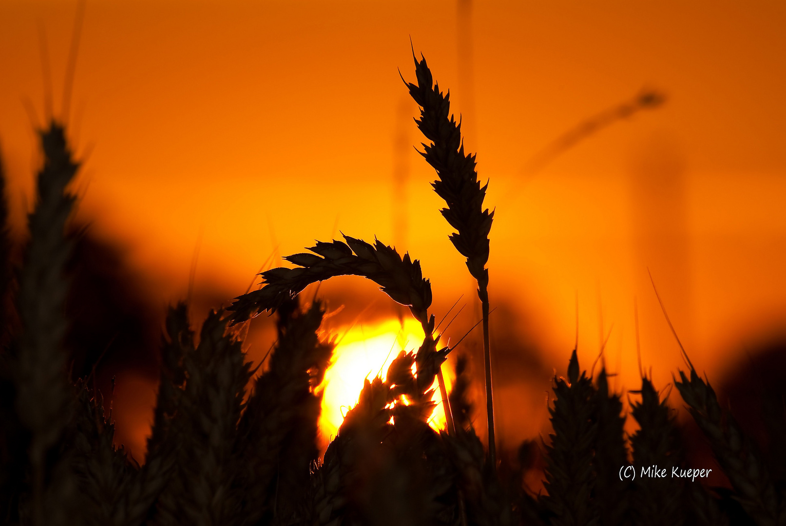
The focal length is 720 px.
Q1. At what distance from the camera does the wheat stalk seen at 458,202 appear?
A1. 29.6cm

